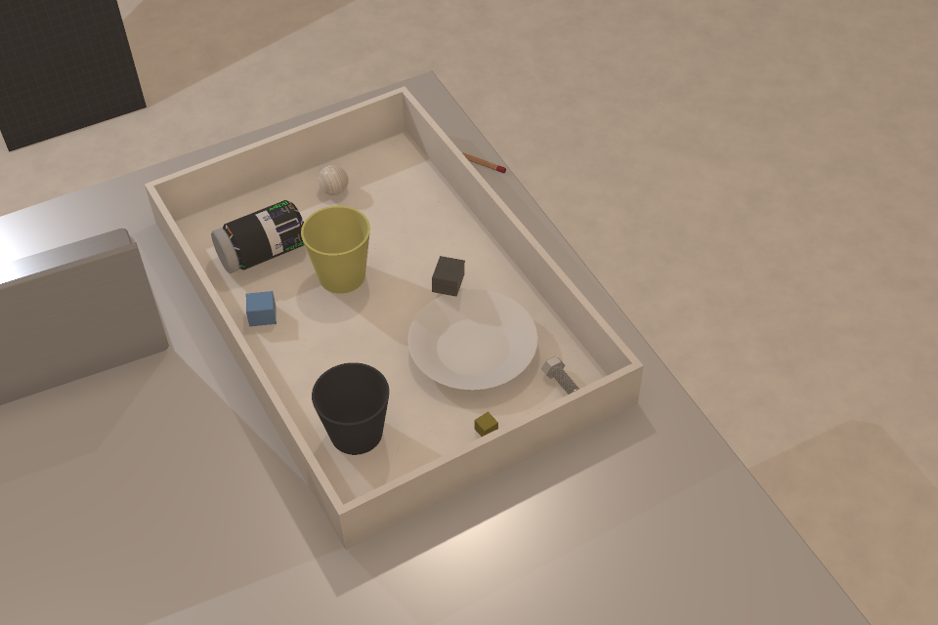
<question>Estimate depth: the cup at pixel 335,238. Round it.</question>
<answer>164 cm.</answer>
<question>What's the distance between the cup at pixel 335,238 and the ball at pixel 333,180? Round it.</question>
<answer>12 cm.</answer>
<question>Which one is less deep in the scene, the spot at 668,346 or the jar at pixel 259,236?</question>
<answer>The jar at pixel 259,236.</answer>
